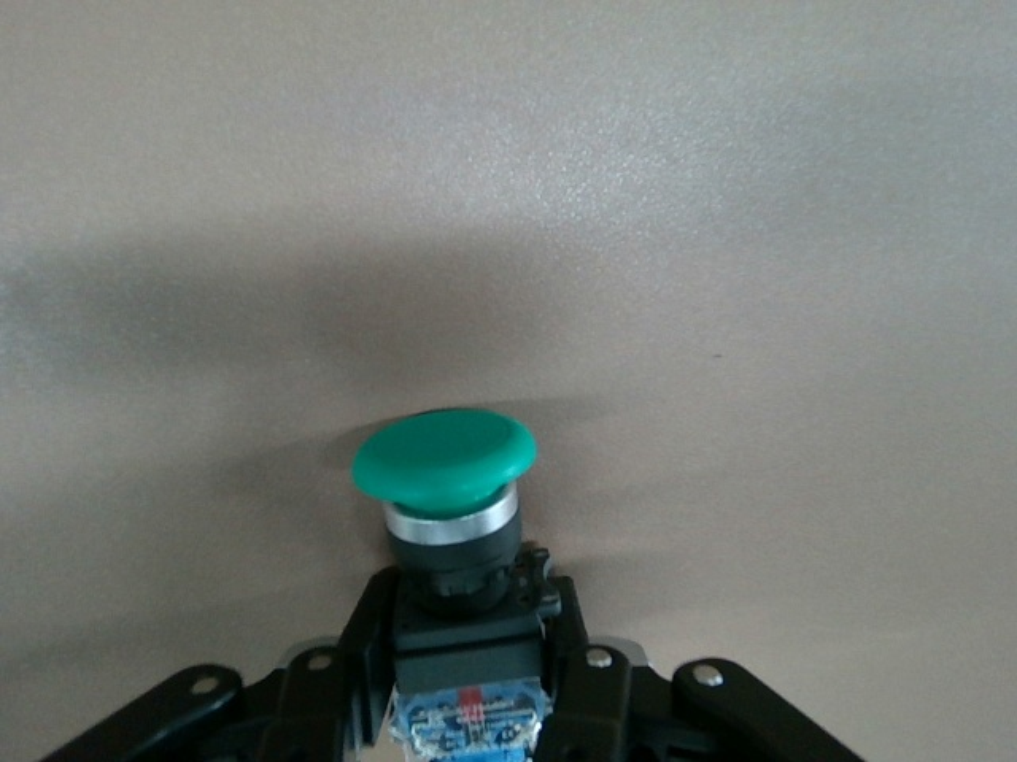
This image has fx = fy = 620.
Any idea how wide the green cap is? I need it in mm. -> My estimate is 39 mm.
